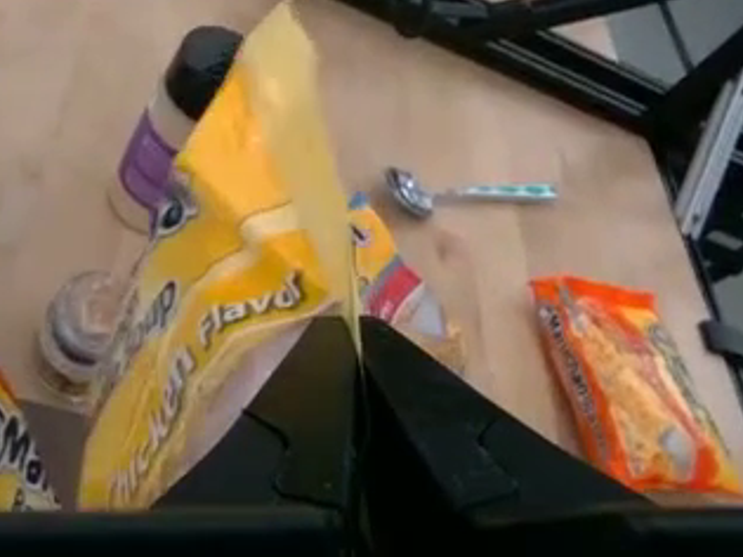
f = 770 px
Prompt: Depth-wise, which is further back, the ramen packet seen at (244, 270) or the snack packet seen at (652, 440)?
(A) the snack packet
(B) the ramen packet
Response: (A) the snack packet

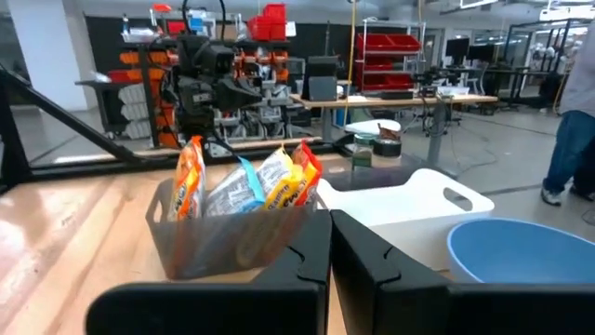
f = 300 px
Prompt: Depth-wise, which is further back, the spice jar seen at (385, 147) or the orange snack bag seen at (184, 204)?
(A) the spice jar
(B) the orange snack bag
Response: (A) the spice jar

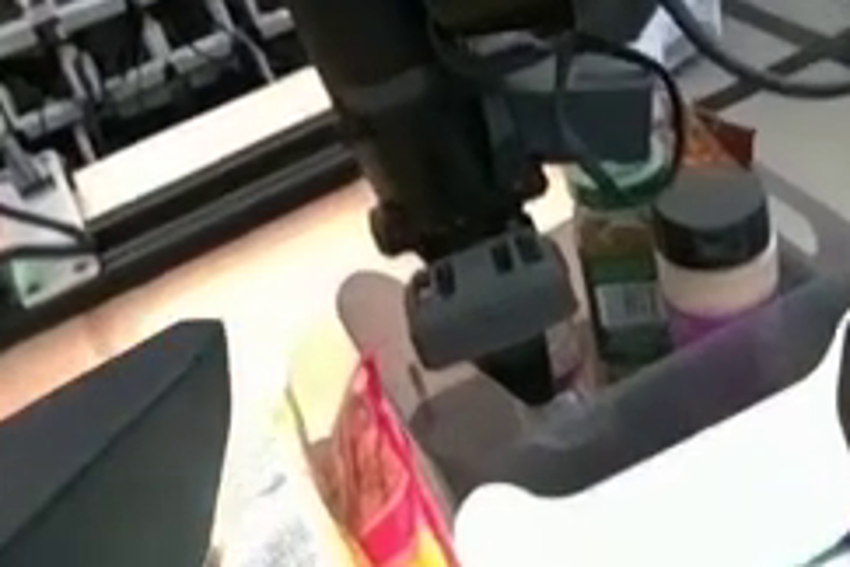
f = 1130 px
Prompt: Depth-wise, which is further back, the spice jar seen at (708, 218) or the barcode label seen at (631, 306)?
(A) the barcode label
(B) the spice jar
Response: (A) the barcode label

